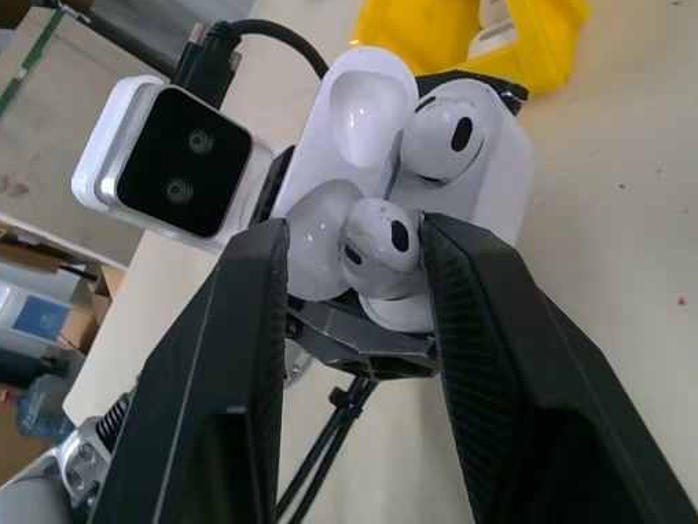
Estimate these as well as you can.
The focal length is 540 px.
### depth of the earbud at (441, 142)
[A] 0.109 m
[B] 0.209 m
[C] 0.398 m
A

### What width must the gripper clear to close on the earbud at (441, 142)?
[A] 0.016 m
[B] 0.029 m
A

